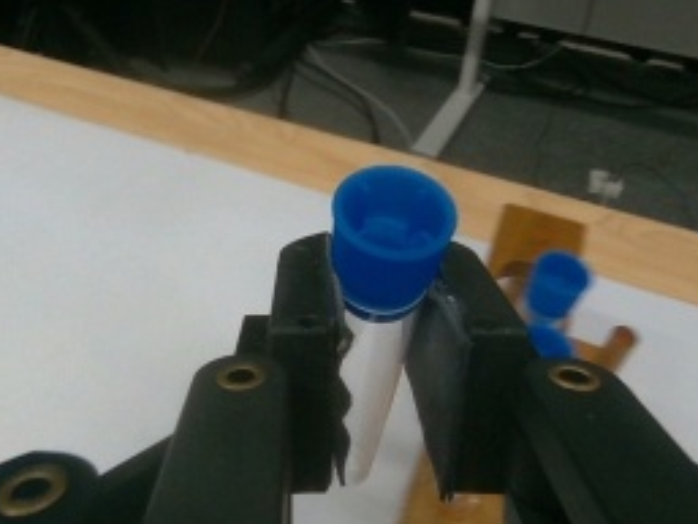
From where this photo was taken, how far away is the spot at pixel (218,115)? -> 0.503 m
Estimate how far from the lens the wooden rack at (533,237) is. -> 0.248 m
The blue-capped test tube at (389,278) from the spot at pixel (400,324), distance? -> 0.012 m
Is the spot at pixel (297,166) nearer than 1 m to the camera or not? Yes or no? -> yes
How far is the spot at pixel (281,28) beyond the blue-capped test tube at (389,278) as seen from the camera? -> 1.716 m
